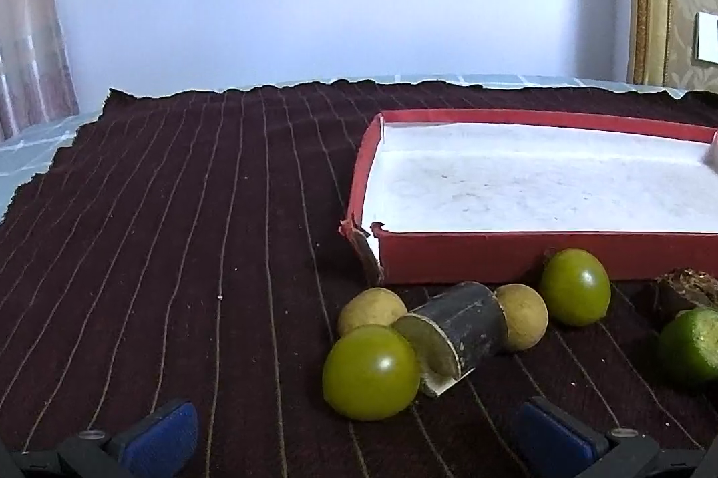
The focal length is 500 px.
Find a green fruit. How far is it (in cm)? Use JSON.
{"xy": [369, 370], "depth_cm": 16.2}
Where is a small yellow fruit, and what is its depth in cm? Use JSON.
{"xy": [525, 310], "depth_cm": 18.8}
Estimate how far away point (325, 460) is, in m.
0.16
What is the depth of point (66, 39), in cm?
92.0
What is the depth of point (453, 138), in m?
0.37
